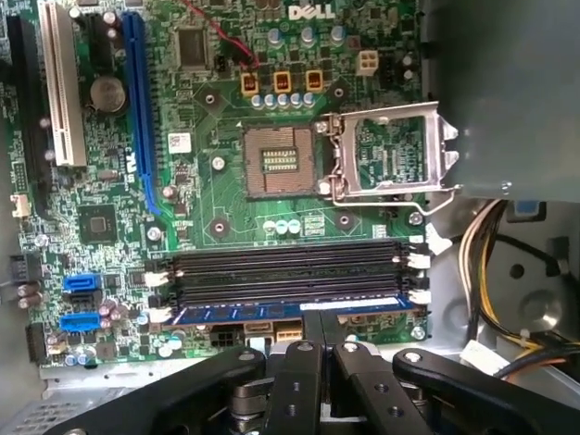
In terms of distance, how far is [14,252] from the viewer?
0.214m

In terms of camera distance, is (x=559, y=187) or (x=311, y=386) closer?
(x=311, y=386)

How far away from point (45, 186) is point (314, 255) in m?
0.162

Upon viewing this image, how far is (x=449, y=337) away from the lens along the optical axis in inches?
9.46

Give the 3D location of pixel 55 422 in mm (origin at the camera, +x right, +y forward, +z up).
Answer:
(-132, 203, -115)

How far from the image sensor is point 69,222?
21.8 cm

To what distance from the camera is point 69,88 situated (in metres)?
0.202

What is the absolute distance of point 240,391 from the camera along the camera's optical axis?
0.335ft

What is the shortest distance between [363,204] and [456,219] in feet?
0.224

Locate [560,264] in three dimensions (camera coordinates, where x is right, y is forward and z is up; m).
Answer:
(0.175, 0.233, -0.030)

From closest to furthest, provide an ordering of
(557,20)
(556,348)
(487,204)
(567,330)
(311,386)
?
(311,386)
(557,20)
(556,348)
(487,204)
(567,330)

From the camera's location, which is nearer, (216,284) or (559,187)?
(559,187)

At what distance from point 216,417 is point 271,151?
150 mm

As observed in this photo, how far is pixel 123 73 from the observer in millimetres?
209

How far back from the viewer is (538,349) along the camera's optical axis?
19.5cm

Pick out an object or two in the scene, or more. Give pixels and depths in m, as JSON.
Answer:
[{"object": "ram", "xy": [293, 311], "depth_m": 0.205}]

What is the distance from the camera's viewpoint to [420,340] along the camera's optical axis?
230 mm

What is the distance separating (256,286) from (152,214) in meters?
0.075
